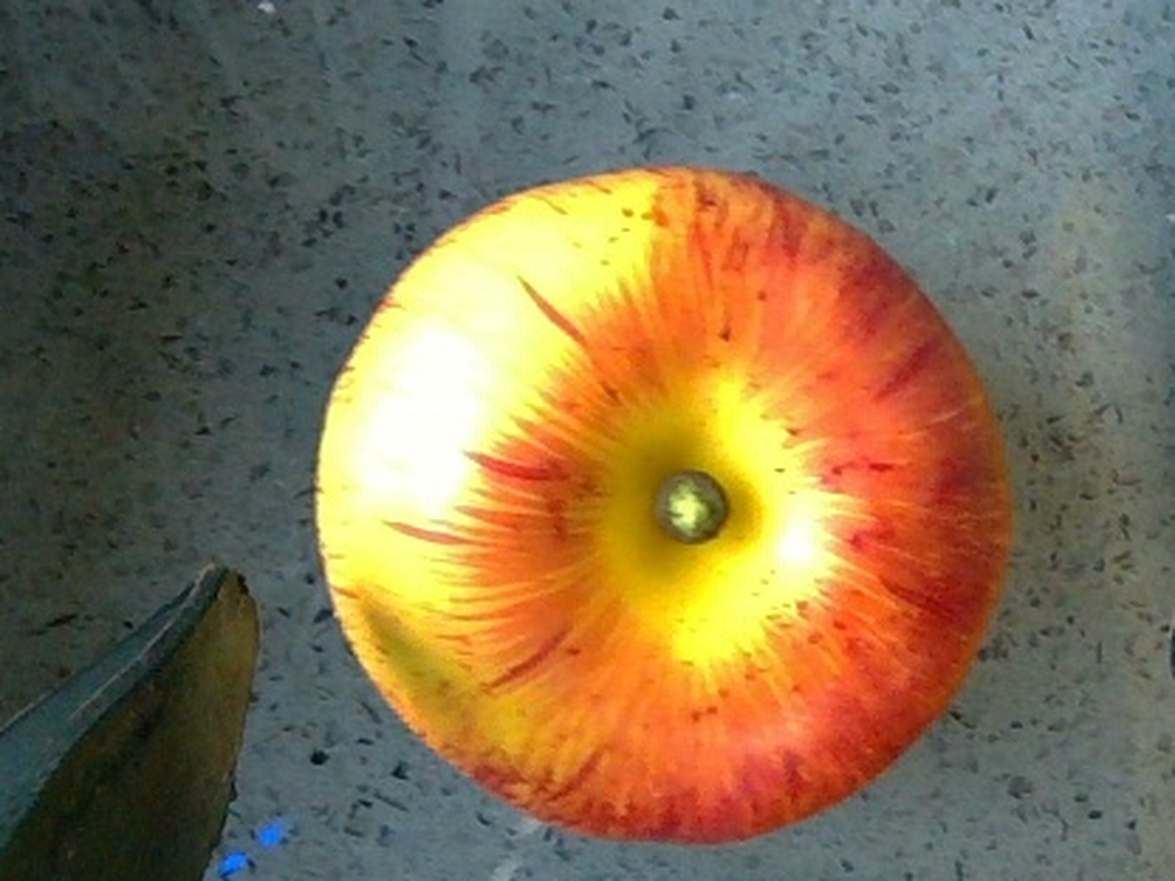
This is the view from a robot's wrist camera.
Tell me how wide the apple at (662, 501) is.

Approx. 6.7 cm.

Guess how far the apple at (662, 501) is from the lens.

Approx. 10.6 cm.

